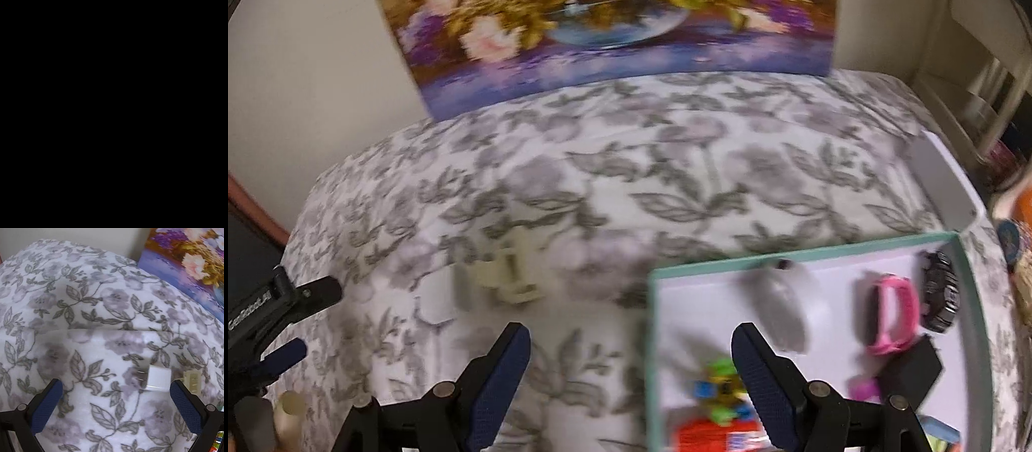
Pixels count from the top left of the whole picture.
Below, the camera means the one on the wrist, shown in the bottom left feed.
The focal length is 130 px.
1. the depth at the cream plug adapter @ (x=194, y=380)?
19.5 centimeters
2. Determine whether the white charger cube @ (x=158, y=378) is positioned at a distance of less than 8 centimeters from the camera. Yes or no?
no
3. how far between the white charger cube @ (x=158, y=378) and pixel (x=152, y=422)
8.1 centimeters
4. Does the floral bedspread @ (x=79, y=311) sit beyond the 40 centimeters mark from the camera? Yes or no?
no
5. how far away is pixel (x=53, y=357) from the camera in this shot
20.6 centimeters
